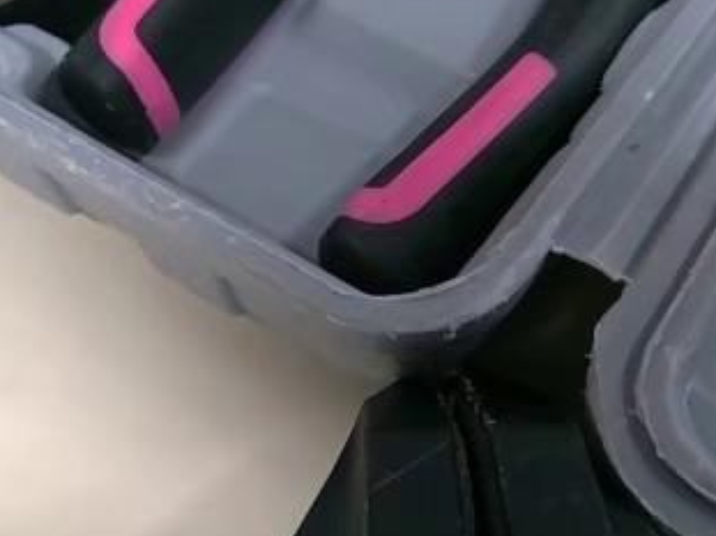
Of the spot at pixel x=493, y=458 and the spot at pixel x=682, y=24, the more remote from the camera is the spot at pixel x=682, y=24.
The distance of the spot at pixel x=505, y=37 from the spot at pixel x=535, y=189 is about 33 mm.
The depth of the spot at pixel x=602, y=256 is 81 mm.
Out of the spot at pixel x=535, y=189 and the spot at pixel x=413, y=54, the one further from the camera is the spot at pixel x=413, y=54.
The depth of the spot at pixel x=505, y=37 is 113 mm.
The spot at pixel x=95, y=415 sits 100 mm from the camera.
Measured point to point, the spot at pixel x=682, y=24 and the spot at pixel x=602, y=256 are 30 mm apart.
